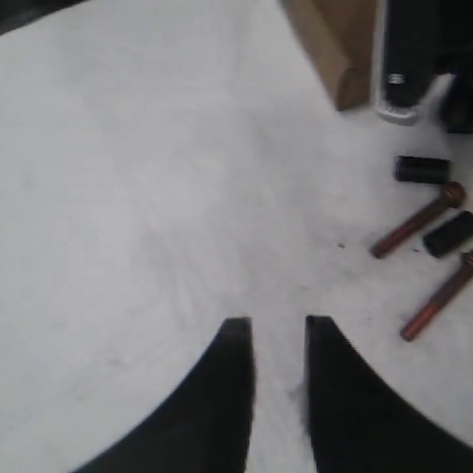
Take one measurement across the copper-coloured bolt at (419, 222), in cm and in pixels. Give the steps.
Real size ≈ 7.3 cm
Endpoints: (379, 257), (462, 187)
Apparent size = √((462 - 379)² + (257 - 187)²) = 109 px
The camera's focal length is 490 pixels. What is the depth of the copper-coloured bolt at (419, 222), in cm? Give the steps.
Distance from the camera = focal length × real size / apparent size = 490 × 7.3 / 109 = 32.8 cm
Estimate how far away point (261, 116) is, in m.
0.36
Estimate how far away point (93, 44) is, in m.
0.39
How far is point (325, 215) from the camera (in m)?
0.34
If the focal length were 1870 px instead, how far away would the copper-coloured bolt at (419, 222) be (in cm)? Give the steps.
Distance from the camera = focal length × real size / apparent size = 1870 × 7.3 / 109 = 125.2 cm
